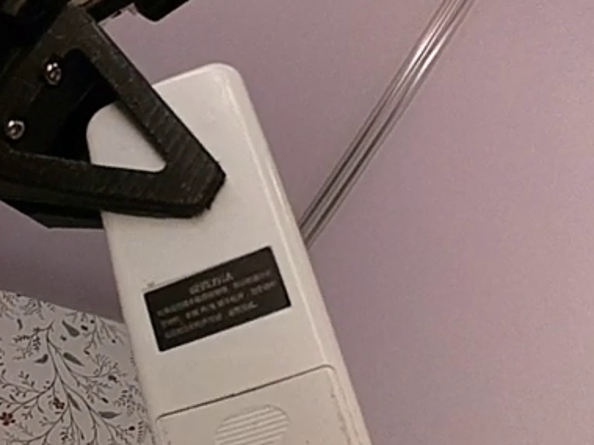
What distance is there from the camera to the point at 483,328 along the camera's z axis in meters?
0.644

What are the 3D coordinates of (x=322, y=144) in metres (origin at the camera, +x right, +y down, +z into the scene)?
(0.041, -0.124, 0.857)

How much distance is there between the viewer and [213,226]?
0.140 meters

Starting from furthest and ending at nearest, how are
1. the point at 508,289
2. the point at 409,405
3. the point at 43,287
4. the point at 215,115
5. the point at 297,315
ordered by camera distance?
the point at 43,287 > the point at 409,405 > the point at 508,289 > the point at 215,115 > the point at 297,315

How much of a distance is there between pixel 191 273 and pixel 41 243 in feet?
2.199

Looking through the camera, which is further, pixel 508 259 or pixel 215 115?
pixel 508 259

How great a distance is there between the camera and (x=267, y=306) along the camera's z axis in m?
0.132

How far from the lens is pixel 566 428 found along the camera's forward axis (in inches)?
20.57

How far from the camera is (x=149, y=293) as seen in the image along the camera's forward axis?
5.35 inches

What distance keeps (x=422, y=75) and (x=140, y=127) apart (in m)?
0.772

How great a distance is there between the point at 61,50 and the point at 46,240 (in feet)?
2.110

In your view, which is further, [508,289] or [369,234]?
[369,234]

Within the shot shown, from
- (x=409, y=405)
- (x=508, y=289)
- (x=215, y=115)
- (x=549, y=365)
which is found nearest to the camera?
(x=215, y=115)

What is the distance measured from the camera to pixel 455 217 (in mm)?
729

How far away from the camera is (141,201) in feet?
0.461

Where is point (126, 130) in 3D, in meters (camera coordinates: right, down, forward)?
(-0.049, -0.027, 0.149)

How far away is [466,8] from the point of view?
0.816 m

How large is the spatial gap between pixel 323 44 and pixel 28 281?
56.9 cm

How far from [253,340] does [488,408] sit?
22.38 inches

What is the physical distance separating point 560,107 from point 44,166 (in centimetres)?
68.2

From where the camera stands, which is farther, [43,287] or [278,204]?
[43,287]

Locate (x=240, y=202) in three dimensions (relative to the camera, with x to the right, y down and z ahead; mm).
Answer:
(-15, -5, 142)

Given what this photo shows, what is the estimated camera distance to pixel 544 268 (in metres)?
0.609
